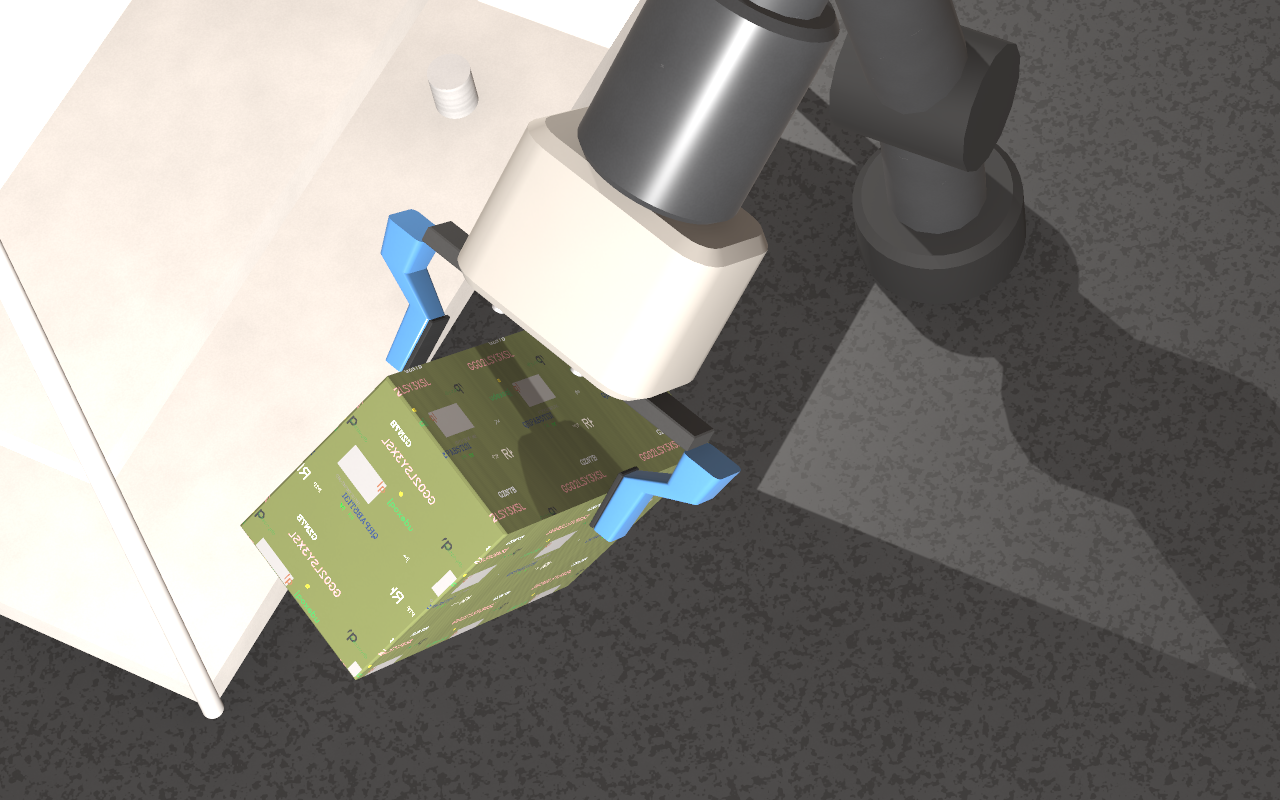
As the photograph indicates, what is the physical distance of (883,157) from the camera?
1.63m

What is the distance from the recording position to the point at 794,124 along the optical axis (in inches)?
68.30

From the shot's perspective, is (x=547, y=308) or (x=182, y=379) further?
(x=182, y=379)

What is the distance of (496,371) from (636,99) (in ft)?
0.37

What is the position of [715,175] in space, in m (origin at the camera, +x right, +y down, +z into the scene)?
(0.023, -0.069, 1.246)

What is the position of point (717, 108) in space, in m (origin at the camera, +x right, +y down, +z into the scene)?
(0.024, -0.089, 1.232)

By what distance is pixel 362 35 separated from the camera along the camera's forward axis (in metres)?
1.55

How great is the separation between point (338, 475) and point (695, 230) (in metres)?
0.14

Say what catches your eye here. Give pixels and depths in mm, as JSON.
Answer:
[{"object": "box", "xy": [451, 499], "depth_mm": 1255}]

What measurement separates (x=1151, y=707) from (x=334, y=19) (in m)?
0.41

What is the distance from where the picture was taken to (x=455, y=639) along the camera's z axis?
1.63 meters

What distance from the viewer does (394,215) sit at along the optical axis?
4.337 ft

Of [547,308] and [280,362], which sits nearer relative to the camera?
[547,308]

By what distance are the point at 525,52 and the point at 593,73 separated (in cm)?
3.3

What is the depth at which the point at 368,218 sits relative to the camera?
1.72 m

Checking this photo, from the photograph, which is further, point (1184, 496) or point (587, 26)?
point (587, 26)

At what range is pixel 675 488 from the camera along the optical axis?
1285 mm

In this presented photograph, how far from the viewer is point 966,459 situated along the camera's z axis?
1.64 m
